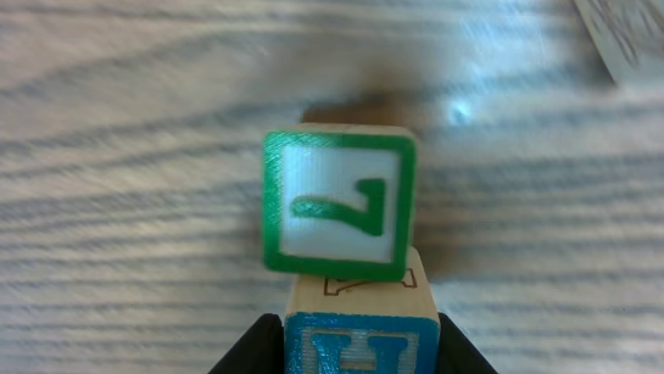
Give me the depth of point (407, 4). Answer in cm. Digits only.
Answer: 9.7
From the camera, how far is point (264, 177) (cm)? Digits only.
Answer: 7.9
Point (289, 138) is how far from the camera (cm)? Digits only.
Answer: 7.8
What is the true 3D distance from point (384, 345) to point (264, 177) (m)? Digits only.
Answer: 0.039
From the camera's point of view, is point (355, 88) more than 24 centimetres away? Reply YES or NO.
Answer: NO.
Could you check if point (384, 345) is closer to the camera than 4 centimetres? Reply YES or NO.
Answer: NO.
